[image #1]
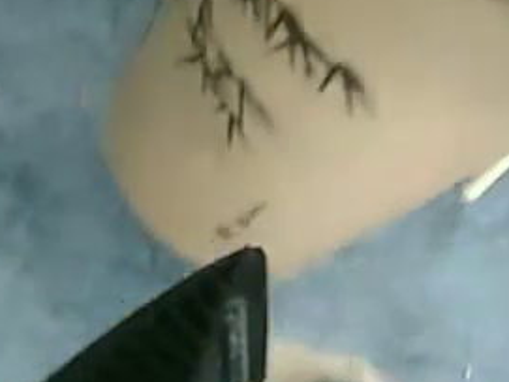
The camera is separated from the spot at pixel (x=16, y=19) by 18.9 centimeters.
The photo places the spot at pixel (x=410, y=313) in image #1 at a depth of 23.6 centimeters.
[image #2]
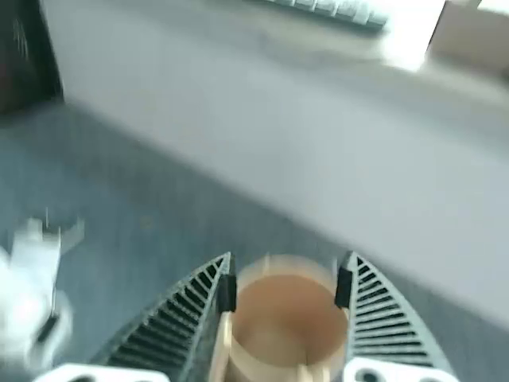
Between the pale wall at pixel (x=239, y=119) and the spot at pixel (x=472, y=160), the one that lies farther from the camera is the pale wall at pixel (x=239, y=119).
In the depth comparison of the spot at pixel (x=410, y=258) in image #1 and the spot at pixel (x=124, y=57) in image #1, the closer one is the spot at pixel (x=124, y=57) in image #1.
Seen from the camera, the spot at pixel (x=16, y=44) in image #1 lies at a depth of 19.3 centimeters.
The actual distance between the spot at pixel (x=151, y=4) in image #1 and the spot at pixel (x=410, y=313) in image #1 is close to 11.2 centimeters.
